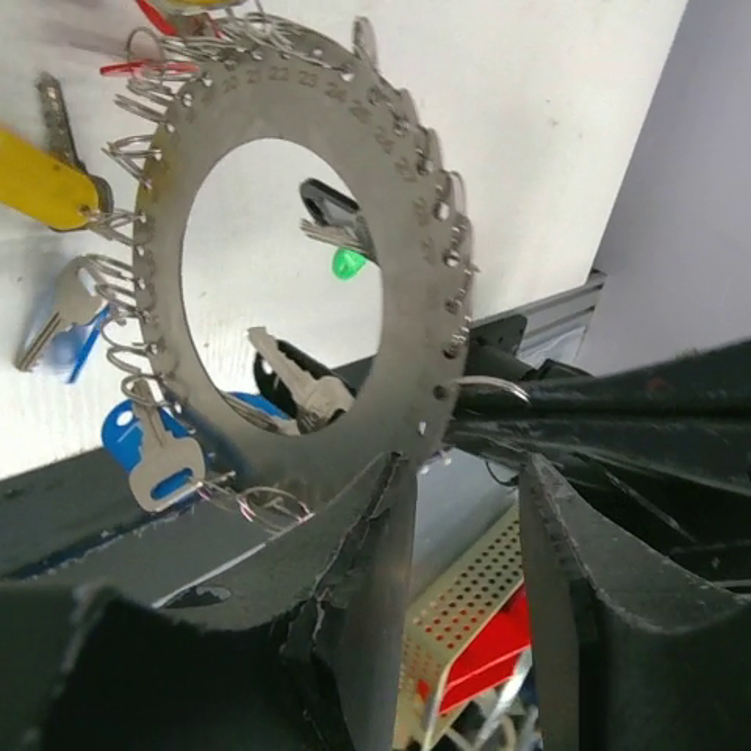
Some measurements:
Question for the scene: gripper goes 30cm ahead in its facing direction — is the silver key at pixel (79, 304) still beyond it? no
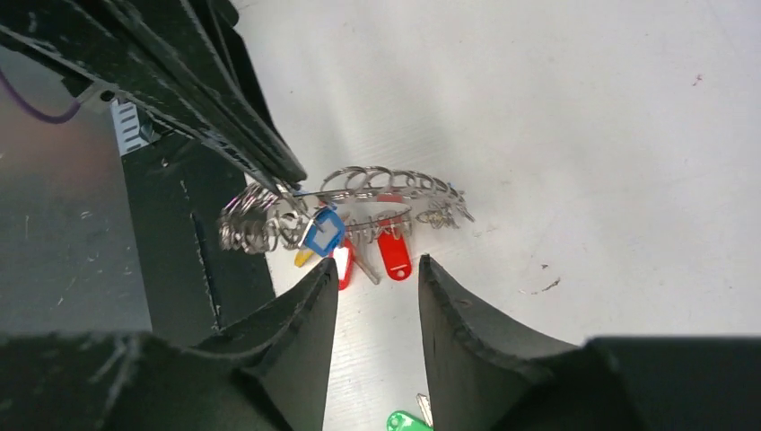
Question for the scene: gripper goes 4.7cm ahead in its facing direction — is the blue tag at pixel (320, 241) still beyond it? no
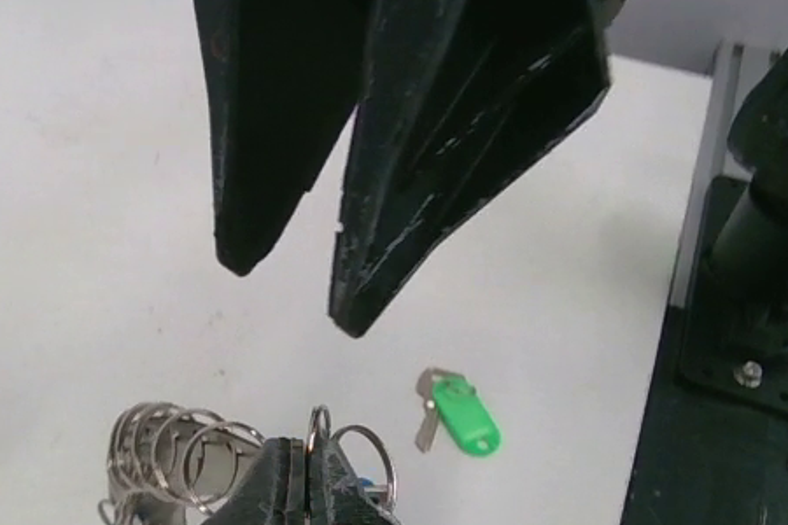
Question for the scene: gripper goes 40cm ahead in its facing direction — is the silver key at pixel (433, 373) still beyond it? no
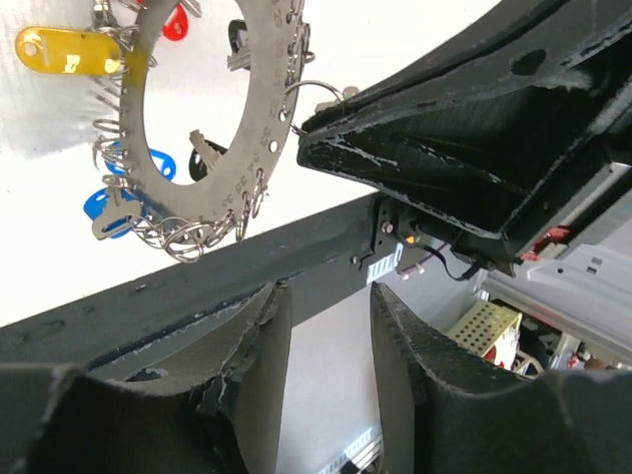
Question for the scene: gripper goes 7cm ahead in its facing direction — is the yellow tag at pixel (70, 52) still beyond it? yes
